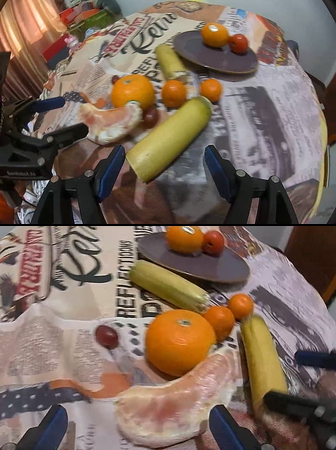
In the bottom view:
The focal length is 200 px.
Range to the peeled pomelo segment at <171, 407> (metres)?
Close to 0.133 m.
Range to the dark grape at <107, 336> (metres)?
Close to 0.192 m.
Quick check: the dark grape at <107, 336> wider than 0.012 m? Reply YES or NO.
YES.
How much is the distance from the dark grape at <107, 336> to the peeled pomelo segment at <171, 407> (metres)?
It comes to 0.095 m.
